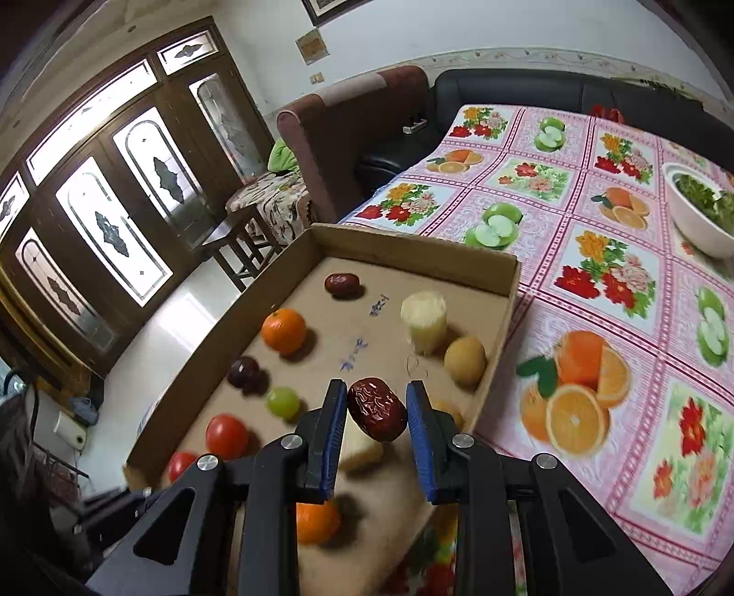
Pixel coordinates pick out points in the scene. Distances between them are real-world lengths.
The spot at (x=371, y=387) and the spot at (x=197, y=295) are 101 inches apart.
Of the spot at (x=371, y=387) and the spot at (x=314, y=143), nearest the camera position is the spot at (x=371, y=387).
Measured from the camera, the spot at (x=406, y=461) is 6 inches away.
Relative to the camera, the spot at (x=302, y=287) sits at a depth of 11 inches.
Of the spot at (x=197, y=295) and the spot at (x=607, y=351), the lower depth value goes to the spot at (x=607, y=351).
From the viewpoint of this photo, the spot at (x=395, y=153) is 45 inches away.
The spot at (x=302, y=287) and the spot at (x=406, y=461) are 8 inches apart.
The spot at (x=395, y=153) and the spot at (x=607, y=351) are 50 inches apart.
